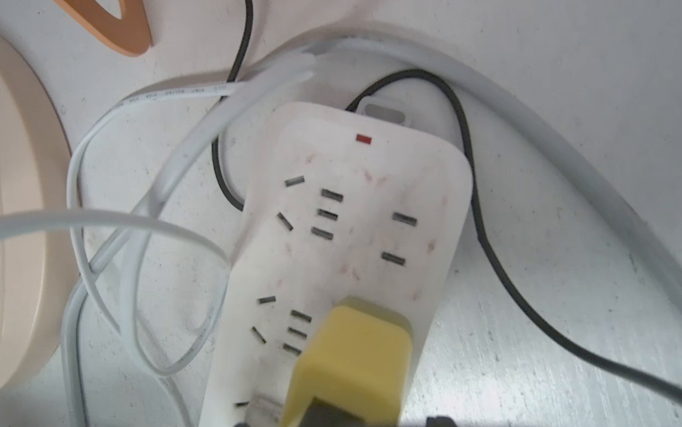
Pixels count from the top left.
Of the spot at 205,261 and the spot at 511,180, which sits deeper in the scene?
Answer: the spot at 205,261
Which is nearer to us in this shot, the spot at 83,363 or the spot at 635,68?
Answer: the spot at 635,68
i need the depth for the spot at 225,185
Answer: 166 millimeters
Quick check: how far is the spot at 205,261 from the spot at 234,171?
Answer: 43 millimeters
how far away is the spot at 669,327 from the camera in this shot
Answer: 138 millimeters
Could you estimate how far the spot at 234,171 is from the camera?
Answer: 166 millimeters
